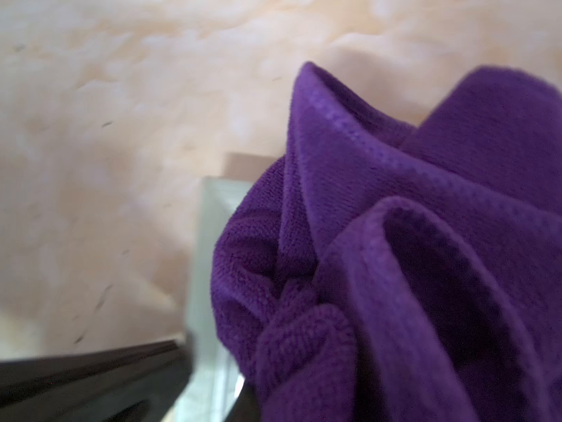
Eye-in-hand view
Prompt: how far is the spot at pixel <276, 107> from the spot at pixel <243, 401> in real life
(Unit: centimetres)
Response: 12.0 centimetres

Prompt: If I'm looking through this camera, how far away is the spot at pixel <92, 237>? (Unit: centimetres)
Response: 14.1 centimetres

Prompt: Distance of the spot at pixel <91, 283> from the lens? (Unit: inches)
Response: 5.5 inches

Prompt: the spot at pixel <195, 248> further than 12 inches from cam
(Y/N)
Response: N

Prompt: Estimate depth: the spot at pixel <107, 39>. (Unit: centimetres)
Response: 14.7 centimetres

